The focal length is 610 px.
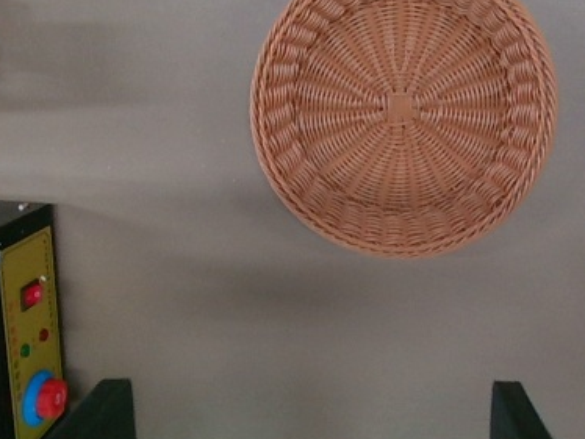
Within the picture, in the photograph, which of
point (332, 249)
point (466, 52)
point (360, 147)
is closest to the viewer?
point (466, 52)

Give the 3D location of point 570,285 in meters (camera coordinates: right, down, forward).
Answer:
(0.309, 0.074, 0.647)

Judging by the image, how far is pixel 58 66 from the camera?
667 millimetres

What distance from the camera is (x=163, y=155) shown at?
676 mm

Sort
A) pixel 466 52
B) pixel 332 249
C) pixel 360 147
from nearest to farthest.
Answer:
1. pixel 466 52
2. pixel 360 147
3. pixel 332 249

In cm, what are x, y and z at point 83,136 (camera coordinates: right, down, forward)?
(-22.4, -9.1, 68.4)

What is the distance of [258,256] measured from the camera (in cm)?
69.2

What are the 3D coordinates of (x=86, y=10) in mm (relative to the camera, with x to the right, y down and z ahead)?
(-211, -218, 646)

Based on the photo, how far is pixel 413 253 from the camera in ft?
1.986

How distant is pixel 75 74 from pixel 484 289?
19.71 inches

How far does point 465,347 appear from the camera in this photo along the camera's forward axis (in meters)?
0.685

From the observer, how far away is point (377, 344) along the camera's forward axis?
2.296 feet

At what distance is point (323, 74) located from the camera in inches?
24.15

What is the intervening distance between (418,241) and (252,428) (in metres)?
0.323

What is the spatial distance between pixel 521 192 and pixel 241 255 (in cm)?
31.2

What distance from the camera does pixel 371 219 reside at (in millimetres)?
631

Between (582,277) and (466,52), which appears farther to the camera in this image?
(582,277)

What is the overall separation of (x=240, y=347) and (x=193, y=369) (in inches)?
2.55

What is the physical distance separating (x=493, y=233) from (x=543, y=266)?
6.8cm

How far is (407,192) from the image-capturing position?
24.97 inches

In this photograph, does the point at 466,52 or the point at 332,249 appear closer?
the point at 466,52

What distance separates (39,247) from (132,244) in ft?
0.304
